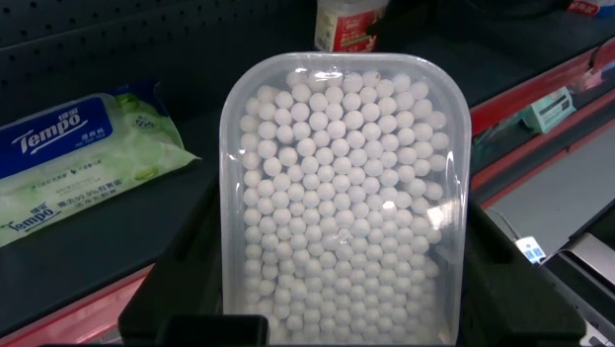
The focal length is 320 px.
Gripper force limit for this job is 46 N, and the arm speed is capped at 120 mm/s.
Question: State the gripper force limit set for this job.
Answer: The gripper force limit is 46 N.

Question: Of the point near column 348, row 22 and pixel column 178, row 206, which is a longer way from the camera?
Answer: the point near column 348, row 22

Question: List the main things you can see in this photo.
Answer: I can see a clear container of white balls, a green and blue Tempo packet, a container with a red and white label, and dark shelves with red edges.

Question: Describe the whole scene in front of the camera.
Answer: A clear plastic container filled with small white balls takes up the middle of the view, in front of a dark shelf with a red front edge. A green and blue Tempo packet lies on the shelf to the left, and part of a container with a red and white label shows at the top. More shelving and a few partly visible items are on the right.

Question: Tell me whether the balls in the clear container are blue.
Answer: No, they are white.

